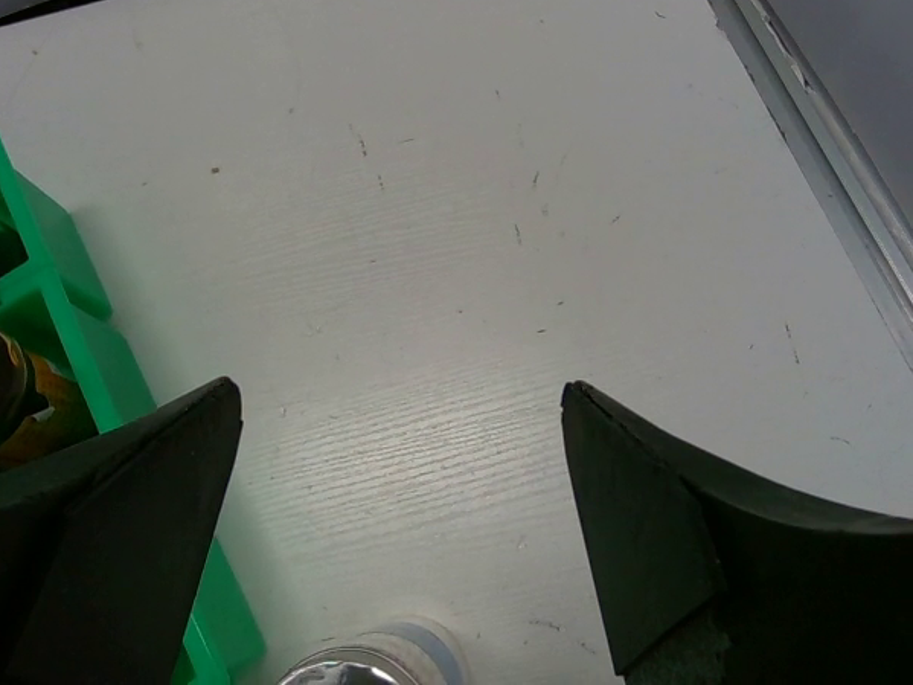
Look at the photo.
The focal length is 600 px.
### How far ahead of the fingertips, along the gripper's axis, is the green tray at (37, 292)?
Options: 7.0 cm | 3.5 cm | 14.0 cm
14.0 cm

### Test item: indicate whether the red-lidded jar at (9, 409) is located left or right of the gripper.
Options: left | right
left

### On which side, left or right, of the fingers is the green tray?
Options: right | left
left

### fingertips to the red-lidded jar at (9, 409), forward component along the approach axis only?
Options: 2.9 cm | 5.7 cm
5.7 cm

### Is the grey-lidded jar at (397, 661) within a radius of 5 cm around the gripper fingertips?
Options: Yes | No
No

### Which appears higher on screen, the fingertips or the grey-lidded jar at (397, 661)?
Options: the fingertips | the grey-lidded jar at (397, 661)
the fingertips

